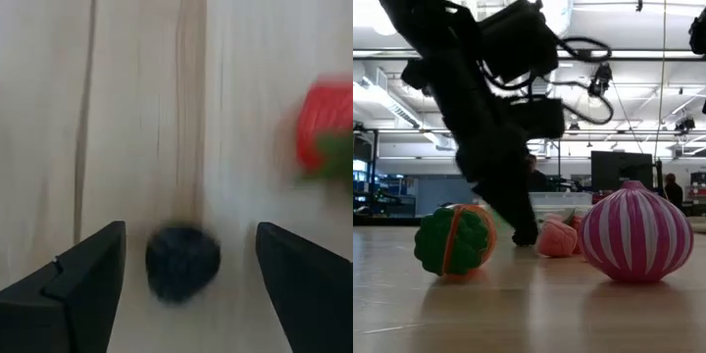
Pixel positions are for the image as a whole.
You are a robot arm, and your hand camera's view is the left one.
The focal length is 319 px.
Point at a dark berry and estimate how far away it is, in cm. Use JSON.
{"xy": [182, 262], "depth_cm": 9.1}
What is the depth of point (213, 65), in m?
0.118
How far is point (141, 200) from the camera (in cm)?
11.1
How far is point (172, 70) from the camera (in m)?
0.118
